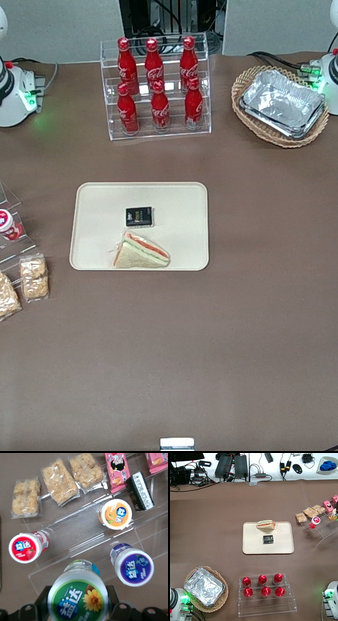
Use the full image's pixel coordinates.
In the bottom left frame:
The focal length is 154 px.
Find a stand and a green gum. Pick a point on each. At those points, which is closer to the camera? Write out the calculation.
Stand: pixel (81, 546), depth ≈ 44.6 cm
Green gum: pixel (77, 603), depth ≈ 13.2 cm
Compare the depths: 13.2 < 44.6
Answer: green gum
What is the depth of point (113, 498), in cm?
42.2
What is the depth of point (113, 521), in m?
0.274
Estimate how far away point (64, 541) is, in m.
0.444
